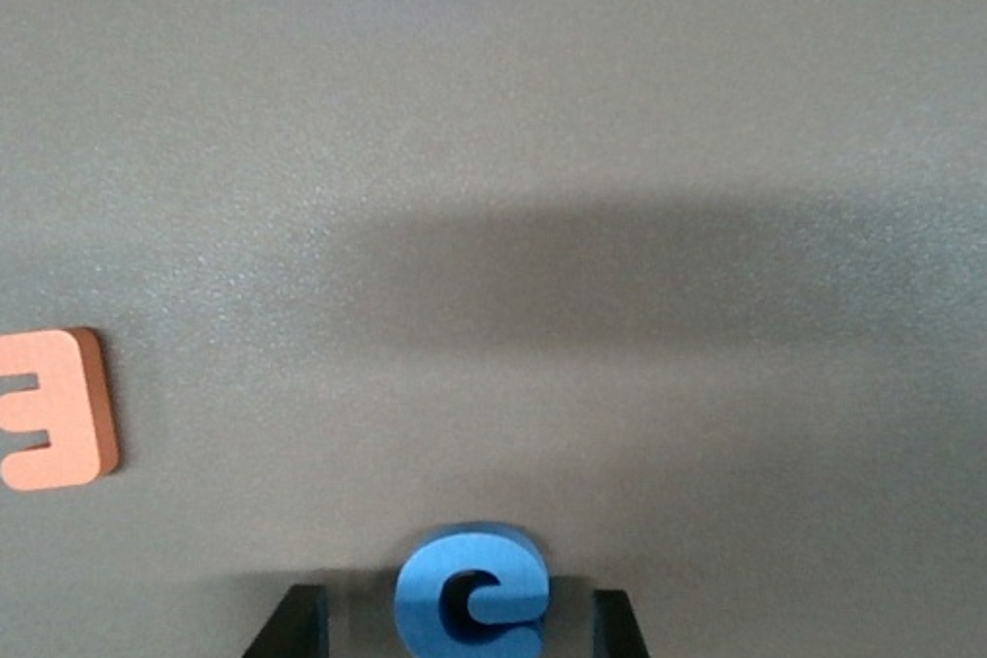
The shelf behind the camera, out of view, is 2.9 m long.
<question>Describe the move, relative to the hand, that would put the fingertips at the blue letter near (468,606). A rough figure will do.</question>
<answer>Right by 3 mm, up by 12 mm, back by 6 mm.</answer>
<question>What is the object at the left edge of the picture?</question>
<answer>An orange-pink letter E</answer>
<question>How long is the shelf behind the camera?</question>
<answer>The shelf behind the camera is 2.9 m long.</answer>
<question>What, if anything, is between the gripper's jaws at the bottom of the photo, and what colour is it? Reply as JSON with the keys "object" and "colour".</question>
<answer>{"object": "letter", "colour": "blue"}</answer>
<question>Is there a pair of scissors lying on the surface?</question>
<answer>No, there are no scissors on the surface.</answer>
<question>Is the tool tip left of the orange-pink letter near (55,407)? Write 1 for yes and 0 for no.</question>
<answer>0</answer>
